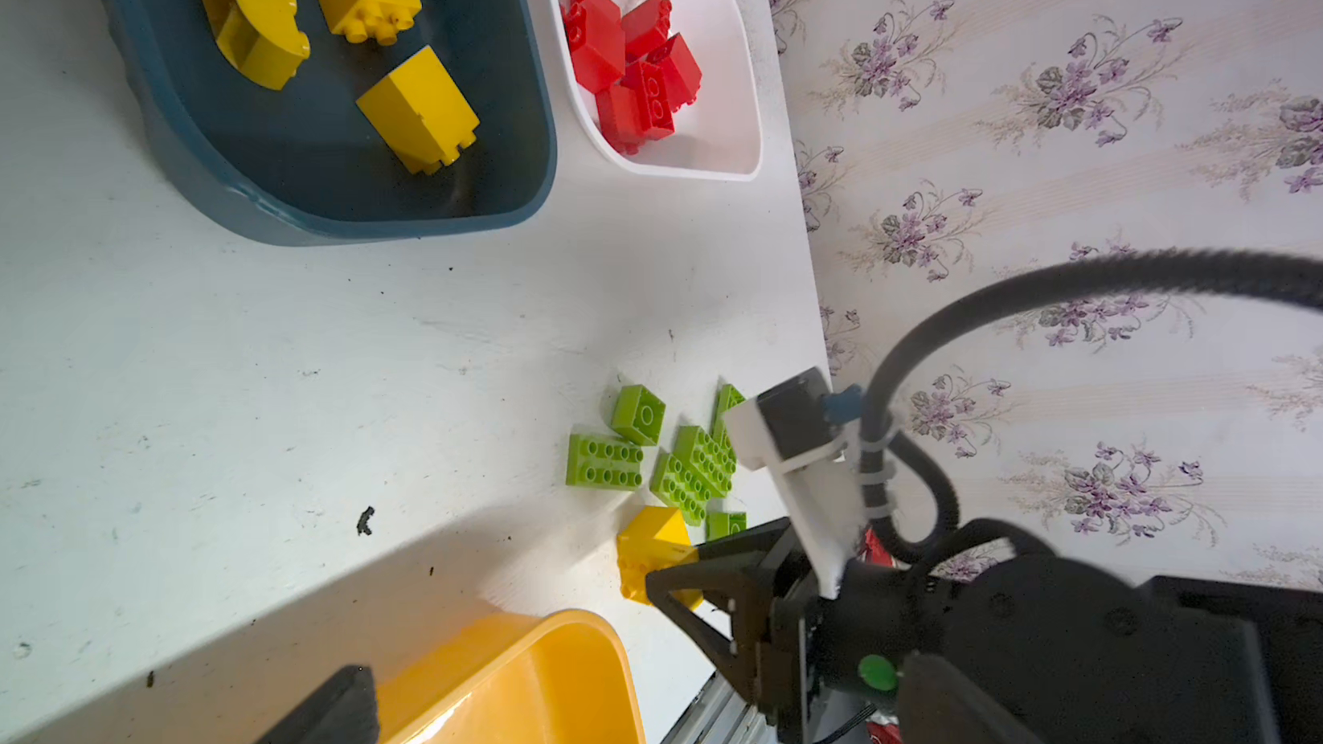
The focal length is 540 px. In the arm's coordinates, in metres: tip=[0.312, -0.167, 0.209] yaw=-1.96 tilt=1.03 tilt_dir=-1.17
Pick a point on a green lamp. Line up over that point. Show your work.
Green lamp: at (877, 672)
Going straight down, the gripper lands at: (277, 577)
Error right in the picture ≈ 0.183 m
Error up in the picture ≈ -0.042 m
Picture right, in the arm's axes = (cos(yaw), sin(yaw)) = (cos(-1.96), sin(-1.96)) = (-0.379, -0.925)
Picture up, in the arm's axes = (-sin(yaw), cos(yaw)) = (0.925, -0.379)
Move = error right · picture right + error up · picture up = 0.183 · (-0.379, -0.925) + (-0.042) · (0.925, -0.379) = (-0.108, -0.153) m
Target = tip + move = (0.312, -0.167) + (-0.108, -0.153) = (0.204, -0.320) m
Length of the move = √((-0.108)² + (-0.153)²) = 0.187 m
Lined up to begin with (within 0.02 m)? 0.187 ≥ 0.02, so no
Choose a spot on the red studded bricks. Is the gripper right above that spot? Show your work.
Red studded bricks: at (593, 40)
Going straight down, the gripper lands at: (277, 577)
Error right in the picture ≈ 0.138 m
Error up in the picture ≈ 0.309 m
Picture right, in the arm's axes = (cos(yaw), sin(yaw)) = (cos(-1.96), sin(-1.96)) = (-0.379, -0.925)
Picture up, in the arm's axes = (-sin(yaw), cos(yaw)) = (0.925, -0.379)
Move = error right · picture right + error up · picture up = 0.138 · (-0.379, -0.925) + 0.309 · (0.925, -0.379) = (0.234, -0.245) m
Target = tip + move = (0.312, -0.167) + (0.234, -0.245) = (0.546, -0.412) m
Length of the move = √(0.234² + (-0.245)²) = 0.339 m
Lined up (within 0.02 m)? 0.339 ≥ 0.02, so no
